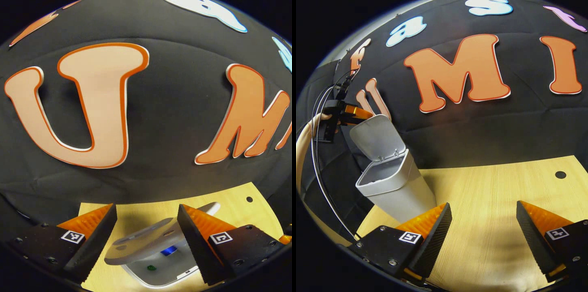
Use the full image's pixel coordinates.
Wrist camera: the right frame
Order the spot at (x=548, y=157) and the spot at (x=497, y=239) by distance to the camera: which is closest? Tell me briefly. That would be the spot at (x=497, y=239).
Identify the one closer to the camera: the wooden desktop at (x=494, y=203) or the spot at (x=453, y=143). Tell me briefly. Pretty sure it's the wooden desktop at (x=494, y=203).
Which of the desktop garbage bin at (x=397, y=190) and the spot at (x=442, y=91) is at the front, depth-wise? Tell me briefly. Going with the desktop garbage bin at (x=397, y=190).
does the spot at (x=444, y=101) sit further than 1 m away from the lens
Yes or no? no
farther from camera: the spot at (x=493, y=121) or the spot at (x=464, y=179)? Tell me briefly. The spot at (x=464, y=179) is further away.
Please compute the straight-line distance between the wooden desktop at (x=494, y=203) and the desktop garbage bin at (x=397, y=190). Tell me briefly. Approximately 0.345 m.
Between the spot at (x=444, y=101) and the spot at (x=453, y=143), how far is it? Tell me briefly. It comes to 0.214 m.
